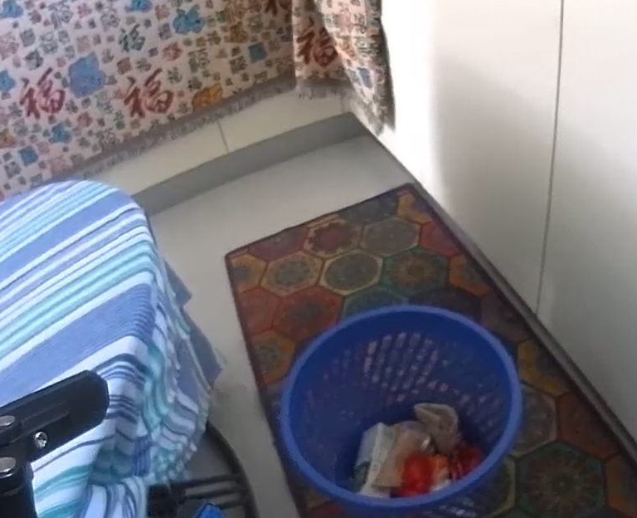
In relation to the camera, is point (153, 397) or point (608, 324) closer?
point (153, 397)

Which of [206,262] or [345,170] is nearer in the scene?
[206,262]

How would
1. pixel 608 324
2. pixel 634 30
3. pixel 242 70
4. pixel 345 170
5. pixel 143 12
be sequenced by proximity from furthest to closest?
1. pixel 345 170
2. pixel 242 70
3. pixel 143 12
4. pixel 608 324
5. pixel 634 30

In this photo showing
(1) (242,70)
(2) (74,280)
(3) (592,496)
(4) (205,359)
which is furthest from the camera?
(1) (242,70)

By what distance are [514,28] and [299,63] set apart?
735 millimetres

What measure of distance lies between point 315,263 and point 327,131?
1.560 ft

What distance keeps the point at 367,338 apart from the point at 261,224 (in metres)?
0.708

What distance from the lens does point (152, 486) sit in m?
0.439

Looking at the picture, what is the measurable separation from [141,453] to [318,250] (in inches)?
29.29

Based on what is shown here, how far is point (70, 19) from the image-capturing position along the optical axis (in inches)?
38.83

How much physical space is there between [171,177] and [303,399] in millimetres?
942

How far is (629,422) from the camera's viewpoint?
0.528 metres

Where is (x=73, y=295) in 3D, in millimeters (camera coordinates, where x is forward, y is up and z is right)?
(413, -21, -219)

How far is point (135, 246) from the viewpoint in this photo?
0.444m

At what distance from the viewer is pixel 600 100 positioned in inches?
16.29

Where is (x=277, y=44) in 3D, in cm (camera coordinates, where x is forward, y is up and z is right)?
(119.3, 53.6, -12.4)

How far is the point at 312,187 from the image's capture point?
1.314 m

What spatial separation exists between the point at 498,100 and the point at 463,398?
0.395 m

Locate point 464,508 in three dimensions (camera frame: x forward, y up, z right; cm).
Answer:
(44.5, -24.7, 13.9)

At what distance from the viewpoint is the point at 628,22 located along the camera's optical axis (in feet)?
1.113

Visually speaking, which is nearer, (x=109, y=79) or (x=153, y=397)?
(x=153, y=397)

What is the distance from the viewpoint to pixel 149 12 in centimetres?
104.5

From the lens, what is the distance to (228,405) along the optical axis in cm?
87.3
